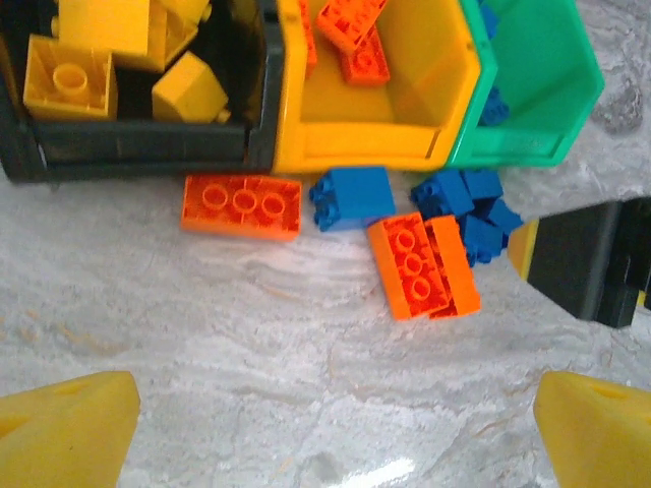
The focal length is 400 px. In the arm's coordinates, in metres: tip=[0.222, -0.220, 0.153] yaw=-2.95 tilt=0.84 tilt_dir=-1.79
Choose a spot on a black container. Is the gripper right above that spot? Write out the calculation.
Black container: pixel (242, 48)
Spot straight below the gripper: (231, 381)
Gap right in the image ~ -0.017 m (measured parallel to the ground, though from here the point appears right of the landing spot)
Gap up in the image ~ 0.171 m
Image right, in the arm's axes = (cos(yaw), sin(yaw)) = (cos(-2.95), sin(-2.95)) = (-0.982, -0.190)
Image up, in the arm's axes = (-sin(yaw), cos(yaw)) = (0.190, -0.982)
Move = gap right * image right + gap up * image up = -0.017 * (-0.982, -0.190) + 0.171 * (0.190, -0.982) = (0.049, -0.165) m
Goal = tip + move = (0.222, -0.220) + (0.049, -0.165) = (0.271, -0.385) m
Distance to move = sqrt(0.049**2 + (-0.165)**2) = 0.172 m
Lined up (within 0.02 m)? 0.172 >= 0.02, so no
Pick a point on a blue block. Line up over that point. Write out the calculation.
Blue block: pixel (351, 197)
Spot straight below the gripper: (231, 381)
Gap right in the image ~ 0.055 m
Gap up in the image ~ 0.102 m
Image right, in the arm's axes = (cos(yaw), sin(yaw)) = (cos(-2.95), sin(-2.95)) = (-0.982, -0.190)
Image up, in the arm's axes = (-sin(yaw), cos(yaw)) = (0.190, -0.982)
Move = gap right * image right + gap up * image up = 0.055 * (-0.982, -0.190) + 0.102 * (0.190, -0.982) = (-0.035, -0.111) m
Goal = tip + move = (0.222, -0.220) + (-0.035, -0.111) = (0.187, -0.331) m
Distance to move = sqrt((-0.035)**2 + (-0.111)**2) = 0.116 m
Already lined up (within 0.02 m)? 0.116 >= 0.02, so no
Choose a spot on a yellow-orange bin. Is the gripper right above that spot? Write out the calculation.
Yellow-orange bin: pixel (333, 136)
Spot straight below the gripper: (231, 381)
Gap right in the image ~ 0.037 m
Gap up in the image ~ 0.130 m
Image right, in the arm's axes = (cos(yaw), sin(yaw)) = (cos(-2.95), sin(-2.95)) = (-0.982, -0.190)
Image up, in the arm's axes = (-sin(yaw), cos(yaw)) = (0.190, -0.982)
Move = gap right * image right + gap up * image up = 0.037 * (-0.982, -0.190) + 0.130 * (0.190, -0.982) = (-0.012, -0.135) m
Goal = tip + move = (0.222, -0.220) + (-0.012, -0.135) = (0.210, -0.355) m
Distance to move = sqrt((-0.012)**2 + (-0.135)**2) = 0.136 m
Lined up (within 0.02 m)? 0.136 >= 0.02, so no
